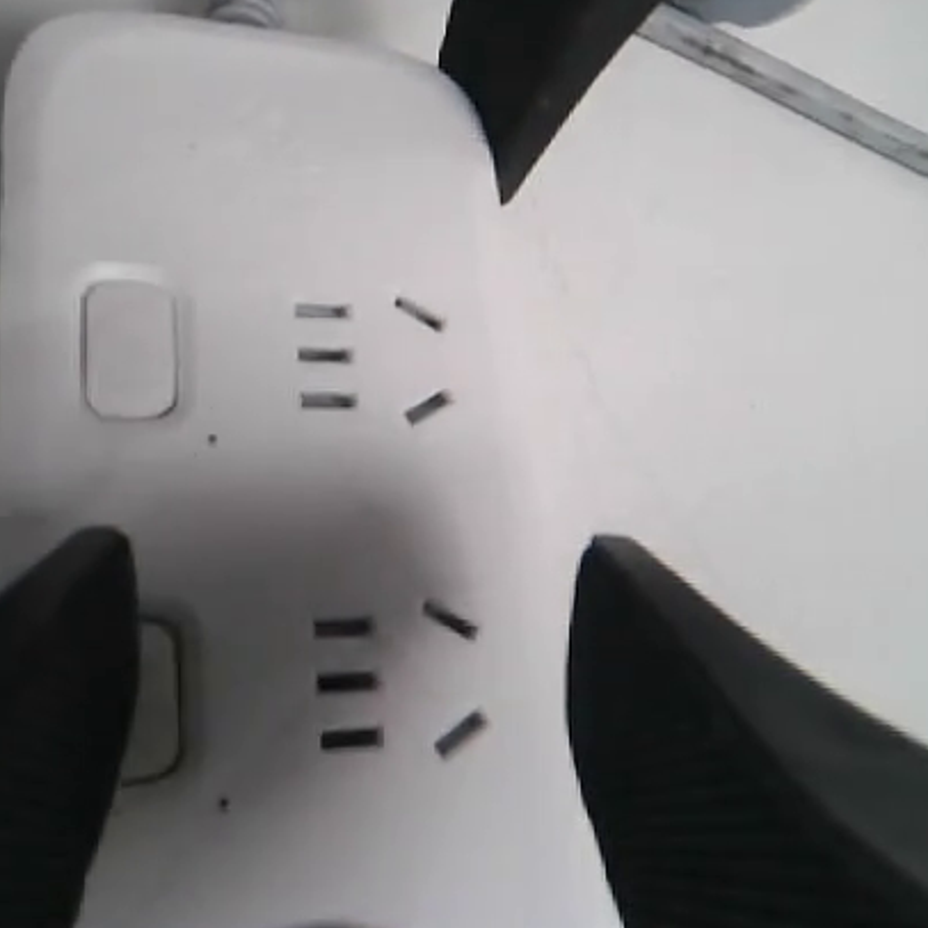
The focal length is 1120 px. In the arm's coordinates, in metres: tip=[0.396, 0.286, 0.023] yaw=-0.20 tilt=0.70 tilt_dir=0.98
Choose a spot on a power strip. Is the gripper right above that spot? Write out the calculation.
Power strip: at (273, 181)
Spot straight below the gripper: (302, 679)
Error right in the image ≈ -0.005 m
Error up in the image ≈ 0.066 m
Image right, in the arm's axes = (cos(yaw), sin(yaw)) = (cos(-0.20), sin(-0.20)) = (0.980, -0.199)
Image up, in the arm's axes = (-sin(yaw), cos(yaw)) = (0.199, 0.980)
Move = error right × image right + error up × image up = -0.005 × (0.980, -0.199) + 0.066 × (0.199, 0.980) = (0.008, 0.066) m
Goal = tip + move = (0.396, 0.286) + (0.008, 0.066) = (0.404, 0.352) m
Distance to move = √(0.008² + 0.066²) = 0.066 m
Lined up (within 0.02 m)? 0.066 ≥ 0.02, so no
